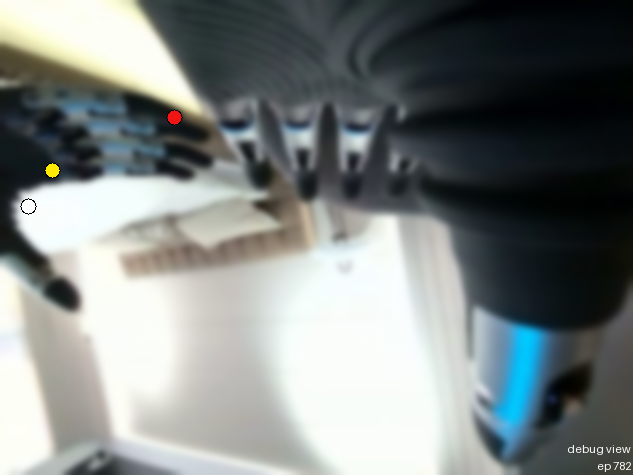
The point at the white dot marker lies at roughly 0.967 m from the camera.
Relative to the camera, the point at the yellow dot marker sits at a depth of 0.187 m.
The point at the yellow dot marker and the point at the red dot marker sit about 0.084 m from each other.
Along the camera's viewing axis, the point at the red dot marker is 0.198 m out.
